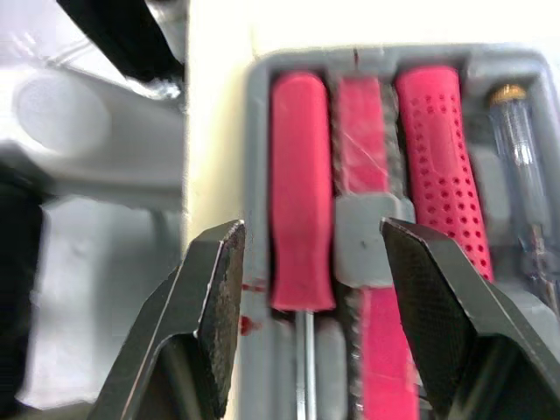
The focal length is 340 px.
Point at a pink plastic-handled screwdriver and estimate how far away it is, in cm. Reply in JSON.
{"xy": [300, 148], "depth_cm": 12.5}
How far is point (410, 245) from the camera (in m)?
0.082
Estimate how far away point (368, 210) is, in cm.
11.9
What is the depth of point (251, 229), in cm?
12.3
